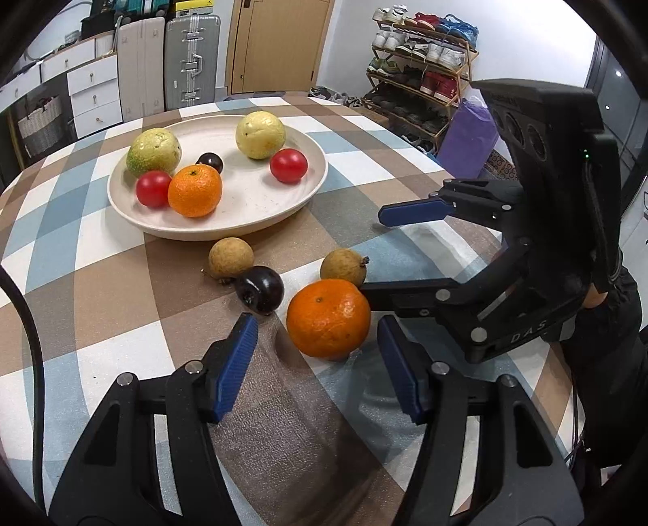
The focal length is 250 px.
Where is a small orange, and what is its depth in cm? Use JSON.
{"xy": [329, 314], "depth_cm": 10.5}
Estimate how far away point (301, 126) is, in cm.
32.6
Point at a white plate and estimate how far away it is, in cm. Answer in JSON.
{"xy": [255, 201], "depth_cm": 19.2}
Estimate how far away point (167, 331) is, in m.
0.12
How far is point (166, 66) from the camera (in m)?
0.96
